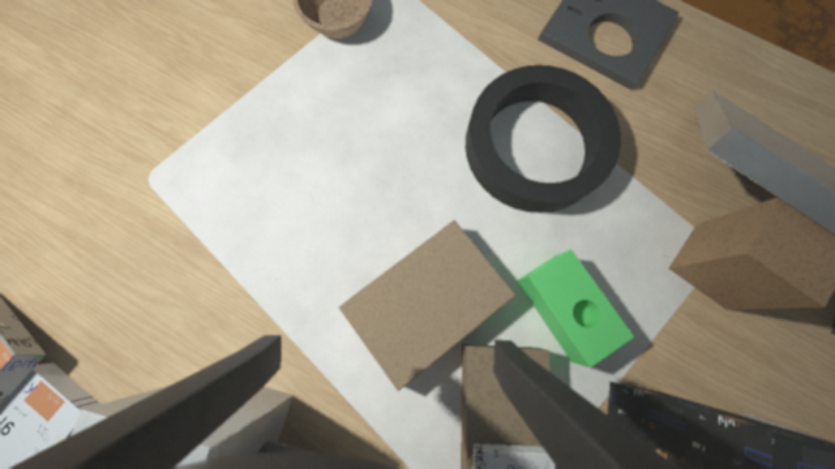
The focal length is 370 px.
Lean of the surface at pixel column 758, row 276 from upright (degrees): 0°
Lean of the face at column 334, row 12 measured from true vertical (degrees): 90°
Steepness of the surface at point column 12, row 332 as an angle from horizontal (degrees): 90°
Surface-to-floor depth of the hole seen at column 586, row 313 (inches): 0.5 inches
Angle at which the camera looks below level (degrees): 77°
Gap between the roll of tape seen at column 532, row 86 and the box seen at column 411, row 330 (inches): 1.5 inches
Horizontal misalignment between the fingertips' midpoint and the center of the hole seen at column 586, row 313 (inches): 4.6 inches
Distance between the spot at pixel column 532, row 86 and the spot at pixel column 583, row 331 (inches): 6.8 inches
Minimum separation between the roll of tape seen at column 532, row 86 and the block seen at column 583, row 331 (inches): 1.2 inches
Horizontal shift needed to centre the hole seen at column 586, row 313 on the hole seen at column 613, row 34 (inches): 8.8 inches
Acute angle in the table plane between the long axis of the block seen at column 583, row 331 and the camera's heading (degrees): 35°
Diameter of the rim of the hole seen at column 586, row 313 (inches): 0.7 inches
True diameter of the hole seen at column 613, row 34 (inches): 1.6 inches
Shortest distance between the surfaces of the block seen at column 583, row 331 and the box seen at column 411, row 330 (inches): 0.5 inches
